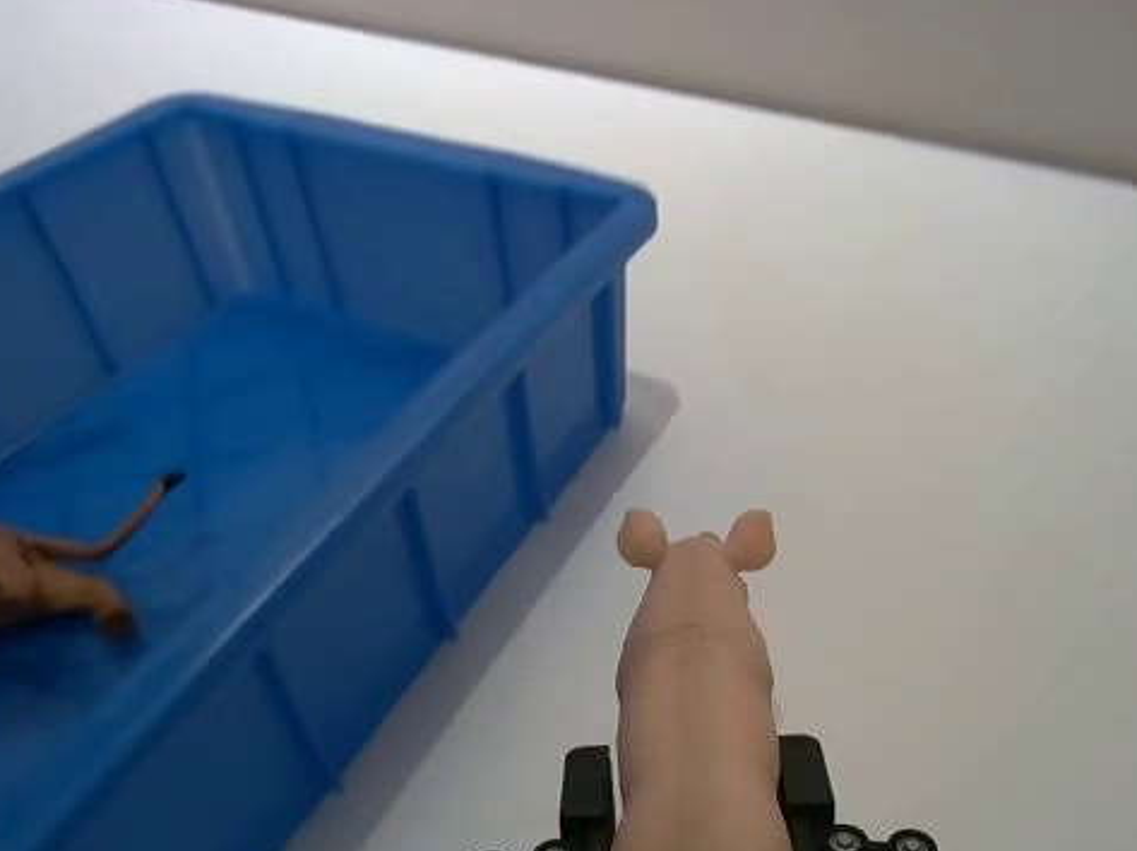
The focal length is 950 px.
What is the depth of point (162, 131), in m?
0.305
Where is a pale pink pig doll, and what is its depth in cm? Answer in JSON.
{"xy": [695, 679], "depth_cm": 16.4}
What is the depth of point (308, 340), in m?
0.334
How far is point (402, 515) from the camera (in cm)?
20.3
